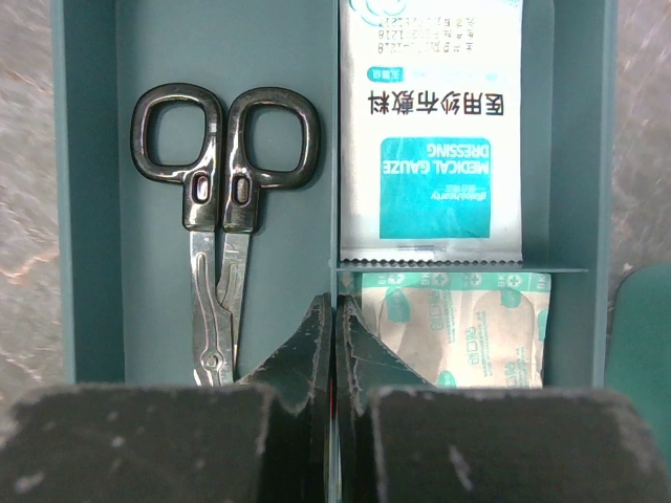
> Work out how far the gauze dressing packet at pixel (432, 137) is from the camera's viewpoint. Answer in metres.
0.140
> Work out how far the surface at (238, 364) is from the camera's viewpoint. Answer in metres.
0.154
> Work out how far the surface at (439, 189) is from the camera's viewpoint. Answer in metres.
0.141
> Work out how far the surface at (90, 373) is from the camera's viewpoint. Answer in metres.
0.136
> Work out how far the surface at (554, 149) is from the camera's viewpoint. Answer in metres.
0.145
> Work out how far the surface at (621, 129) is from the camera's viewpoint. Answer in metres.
0.253
